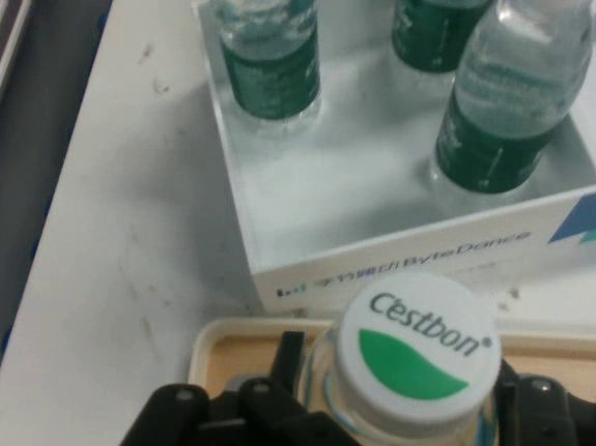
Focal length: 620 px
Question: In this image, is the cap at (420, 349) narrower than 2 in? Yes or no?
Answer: yes

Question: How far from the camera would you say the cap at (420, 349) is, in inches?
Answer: 5.4

